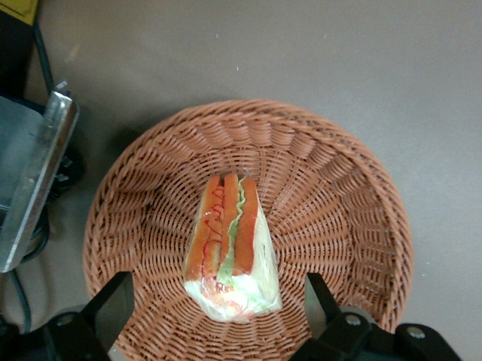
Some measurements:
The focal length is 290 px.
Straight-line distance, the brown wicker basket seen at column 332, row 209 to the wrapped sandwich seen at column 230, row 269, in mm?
149 mm.
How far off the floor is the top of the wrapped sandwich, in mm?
135 mm.
